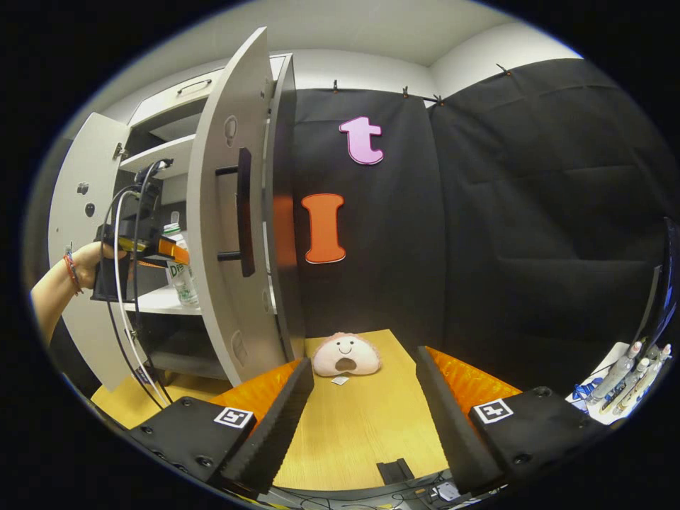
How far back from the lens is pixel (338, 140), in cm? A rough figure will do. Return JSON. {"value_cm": 84}
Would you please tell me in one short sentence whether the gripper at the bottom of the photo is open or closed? The gripper is open.
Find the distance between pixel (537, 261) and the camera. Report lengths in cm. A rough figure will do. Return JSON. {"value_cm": 56}
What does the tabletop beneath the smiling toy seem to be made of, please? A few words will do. Wood or wood-effect laminate
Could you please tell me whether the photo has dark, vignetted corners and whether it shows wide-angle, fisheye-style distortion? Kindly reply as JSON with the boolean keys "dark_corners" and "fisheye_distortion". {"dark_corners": true, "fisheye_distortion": true}
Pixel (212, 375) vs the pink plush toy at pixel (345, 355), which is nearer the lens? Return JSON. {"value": "pixel (212, 375)"}
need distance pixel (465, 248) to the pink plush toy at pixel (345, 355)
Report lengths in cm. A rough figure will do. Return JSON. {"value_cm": 68}
